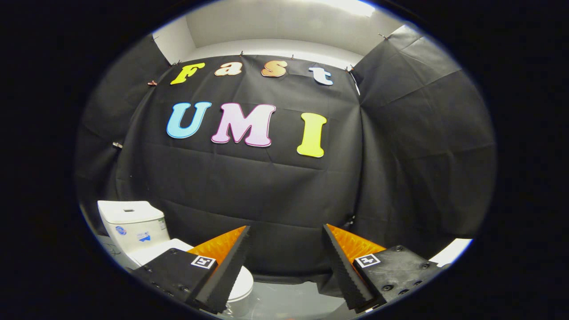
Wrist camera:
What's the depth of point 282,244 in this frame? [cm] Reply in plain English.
From the viewpoint of this photo, point 282,244 is 69.5 centimeters away.
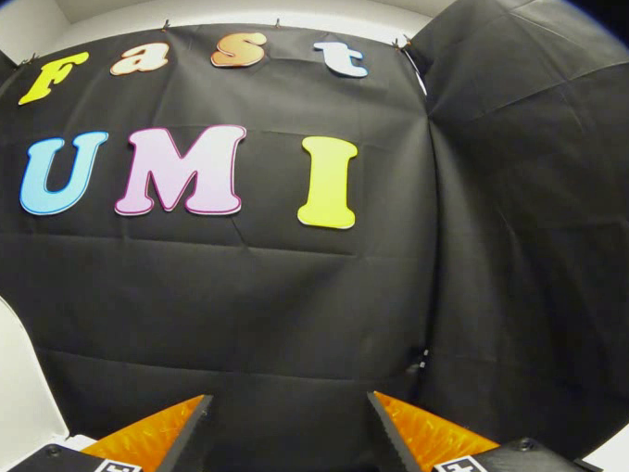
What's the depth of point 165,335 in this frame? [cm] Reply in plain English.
From the viewpoint of this photo, point 165,335 is 62.7 centimeters away.
